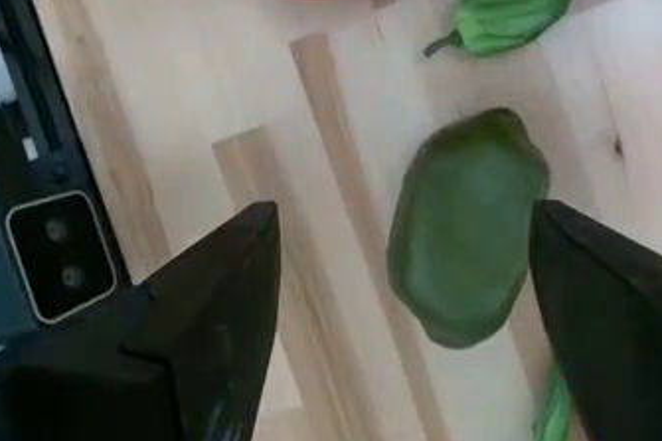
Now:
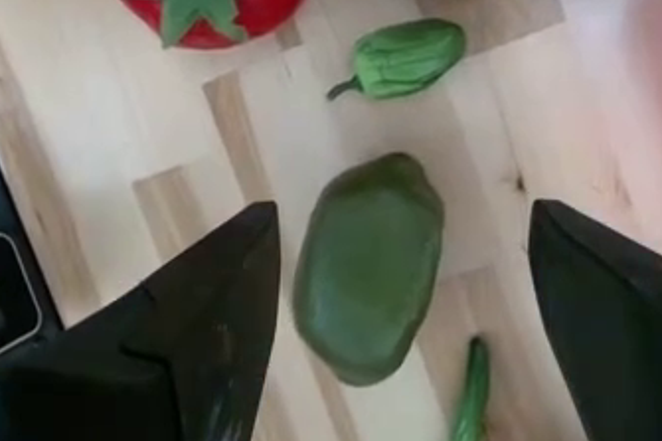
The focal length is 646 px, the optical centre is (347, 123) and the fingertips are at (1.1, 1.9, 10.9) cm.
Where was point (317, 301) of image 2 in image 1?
[416, 256]
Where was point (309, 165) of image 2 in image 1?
[401, 123]
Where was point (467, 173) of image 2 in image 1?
[564, 133]
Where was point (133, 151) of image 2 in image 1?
[215, 110]
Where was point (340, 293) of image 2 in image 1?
[440, 249]
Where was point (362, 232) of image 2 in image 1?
[464, 187]
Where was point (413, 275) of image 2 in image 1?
[516, 232]
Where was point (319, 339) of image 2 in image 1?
[416, 295]
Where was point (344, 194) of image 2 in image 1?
[447, 148]
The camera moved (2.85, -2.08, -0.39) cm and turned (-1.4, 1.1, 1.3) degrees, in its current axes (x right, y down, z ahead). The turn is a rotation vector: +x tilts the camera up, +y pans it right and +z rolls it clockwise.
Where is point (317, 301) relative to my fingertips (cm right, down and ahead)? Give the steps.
Same point in image 1: (416, 256)
Lens distortion: small
Corrected for the turn = (416, 256) rotated by (1.4, -1.1, -1.3) degrees = (406, 238)
Disparity in x = 406 − 317 = 89 px
Pixels from centre = 406 − 347 = 59 px
Depth = (focal length × move right − pixels from centre × move ahead) ÷ disparity = (646 × 2.85 − 59 × (-0.39)) ÷ 89 = (1841.1 − (-23.01)) ÷ 89 = 1864.11 ÷ 89 = 20.9 cm
Right of the camera = (x − centre x) × depth ÷ focal length = (317 − 347) × 20.9 ÷ 646 = -1.0 cm
Down from the camera = (y − centre y) × depth ÷ focal length = (301 − 123) × 20.9 ÷ 646 = 5.8 cm
From the fingertips = (right, down, depth) − fingertips = (-1.0, 5.8, 20.9) − (1.1, 1.9, 10.9) = (-2.1, 3.9, 10.0) cm
Between the fingers? no
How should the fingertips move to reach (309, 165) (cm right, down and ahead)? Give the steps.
Same point in image 1: (401, 123)
Lens distortion: small
Corrected for the turn = (401, 123) rotated by (1.4, -1.1, -1.3) degrees = (388, 106)
Disparity in x = 388 − 309 = 79 px
Pixels from centre = 388 − 347 = 41 px
Depth = (focal length × move right − pixels from centre × move ahead) ÷ disparity = (646 × 2.85 − 41 × (-0.39)) ÷ 79 = (1841.1 − (-15.99)) ÷ 79 = 1857.09 ÷ 79 = 23.5 cm
Right of the camera = (x − centre x) × depth ÷ focal length = (309 − 347) × 23.5 ÷ 646 = -1.4 cm
Down from the camera = (y − centre y) × depth ÷ focal length = (165 − 123) × 23.5 ÷ 646 = 1.5 cm
From the fingertips = (right, down, depth) − fingertips = (-1.4, 1.5, 23.5) − (1.1, 1.9, 10.9) = (-2.5, -0.4, 12.6) cm
Between the fingers? no
